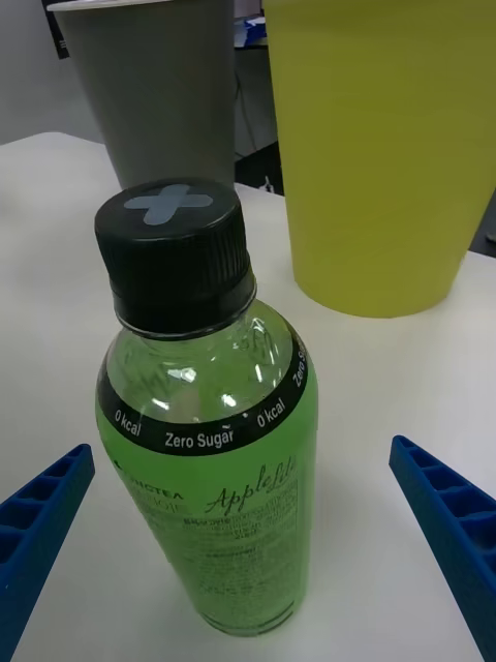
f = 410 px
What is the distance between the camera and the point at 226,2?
Roughly 16.2 inches.
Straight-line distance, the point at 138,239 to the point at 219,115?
18.4 inches
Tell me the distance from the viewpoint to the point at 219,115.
It's roughly 18.8 inches from the lens.
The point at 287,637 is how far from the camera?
7.7 inches or so.
